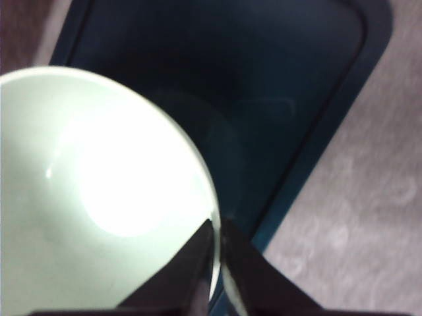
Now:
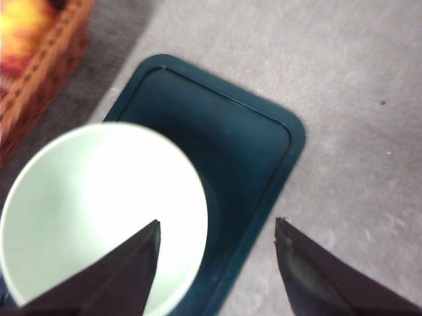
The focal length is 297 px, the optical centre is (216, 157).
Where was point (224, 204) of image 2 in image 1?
[252, 143]
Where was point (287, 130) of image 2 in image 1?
[360, 12]
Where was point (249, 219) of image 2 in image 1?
[289, 164]
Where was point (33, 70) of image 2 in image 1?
out of view
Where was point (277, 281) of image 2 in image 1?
[326, 243]
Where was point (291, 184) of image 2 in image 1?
[357, 109]
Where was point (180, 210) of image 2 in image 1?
[186, 164]
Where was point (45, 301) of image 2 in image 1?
on the gripper
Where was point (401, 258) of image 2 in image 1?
out of view
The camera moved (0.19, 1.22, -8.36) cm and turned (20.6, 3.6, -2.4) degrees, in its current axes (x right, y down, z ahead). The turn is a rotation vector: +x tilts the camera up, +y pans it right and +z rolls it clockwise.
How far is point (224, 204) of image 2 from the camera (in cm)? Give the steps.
In image 1: (252, 143)
Lens distortion: small
Without the rotation = (252, 143) rotated by (-20.6, -3.6, 2.4) degrees = (233, 254)
Disparity in y = 254 - 204 = 50 px
Pixels from centre = 254 - 157 = 97 px
Depth = (focal length · move down - pixels from centre · move ahead) / disparity = (297 · 1.22 - 97 · (-8.36)) / 50 = (362.34 - (-810.92)) / 50 = 1173.26 / 50 = 23.5 cm
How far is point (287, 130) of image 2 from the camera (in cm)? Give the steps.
In image 1: (360, 12)
Lens distortion: small
Without the rotation = (360, 12) rotated by (-20.6, -3.6, 2.4) degrees = (329, 136)
Disparity in x = 329 - 287 = 42 px
Pixels from centre = 329 - 216 = 113 px
Depth = (focal length · move right - pixels from centre · move ahead) / disparity = (297 · 0.19 - 113 · (-8.36)) / 42 = (56.43 - (-944.68)) / 42 = 1001.11 / 42 = 23.8 cm
